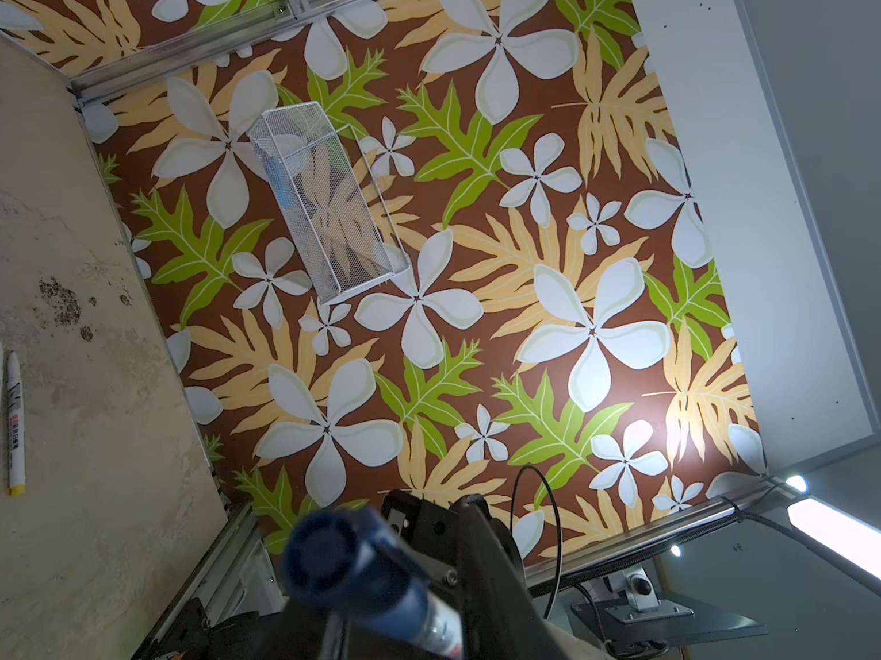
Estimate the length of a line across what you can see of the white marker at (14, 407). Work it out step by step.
True size ≈ 12.8 cm
Endpoints: (13, 352), (17, 495)
Size in the image = √((17 − 13)² + (495 − 352)²) = 143 px
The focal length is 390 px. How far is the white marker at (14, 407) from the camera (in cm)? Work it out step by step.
Distance = focal length × true size ÷ size in the image = 390 × 12.8 ÷ 143 = 34.9 cm
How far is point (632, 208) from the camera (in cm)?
67.4
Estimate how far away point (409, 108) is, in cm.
67.2
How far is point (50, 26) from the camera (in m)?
0.545
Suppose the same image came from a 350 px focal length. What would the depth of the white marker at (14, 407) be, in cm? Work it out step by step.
Distance = focal length × true size ÷ size in the image = 350 × 12.8 ÷ 143 = 31.3 cm
